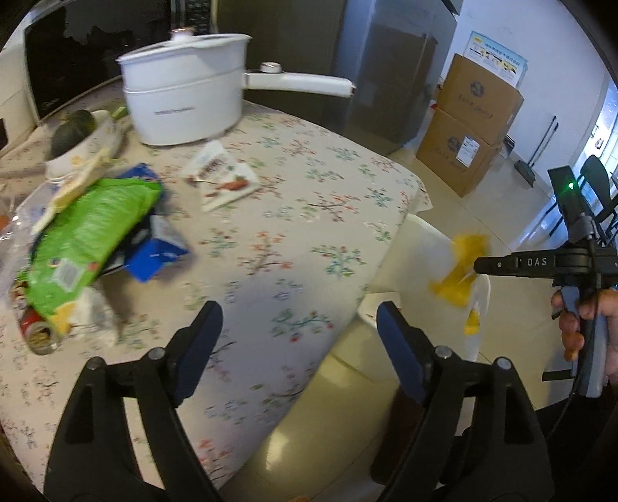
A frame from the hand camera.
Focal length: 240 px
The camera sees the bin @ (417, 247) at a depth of 40.5 centimetres.
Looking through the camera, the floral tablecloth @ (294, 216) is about 27.8 centimetres away.
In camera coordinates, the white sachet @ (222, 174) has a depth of 27.9 centimetres.
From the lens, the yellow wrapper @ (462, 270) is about 24.1 centimetres away.
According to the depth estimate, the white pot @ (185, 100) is 27.6 centimetres from the camera.
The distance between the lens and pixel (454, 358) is 6.2 centimetres.
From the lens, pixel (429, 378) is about 6.0 centimetres away.
